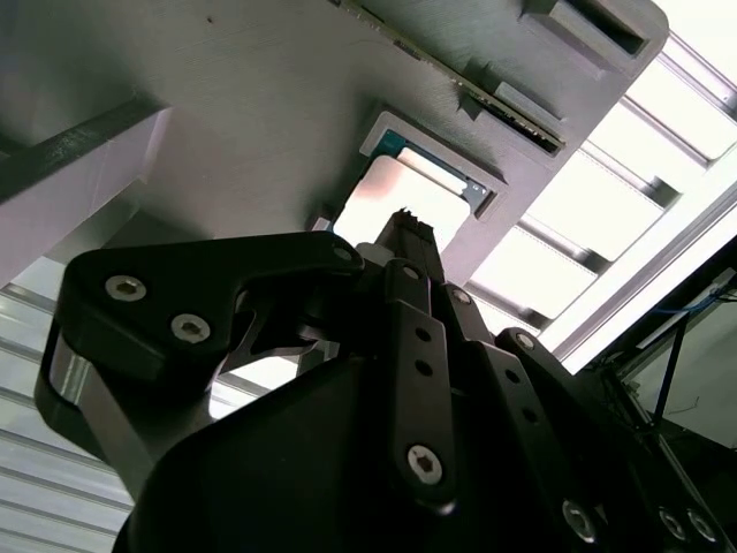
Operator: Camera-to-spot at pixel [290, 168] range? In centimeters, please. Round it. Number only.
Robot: 18
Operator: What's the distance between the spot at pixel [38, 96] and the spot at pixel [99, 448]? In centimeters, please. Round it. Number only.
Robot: 15
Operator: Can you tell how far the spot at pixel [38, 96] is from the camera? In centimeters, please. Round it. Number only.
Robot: 17
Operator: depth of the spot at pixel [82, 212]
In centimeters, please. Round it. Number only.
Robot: 14
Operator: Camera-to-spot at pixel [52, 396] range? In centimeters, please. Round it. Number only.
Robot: 8
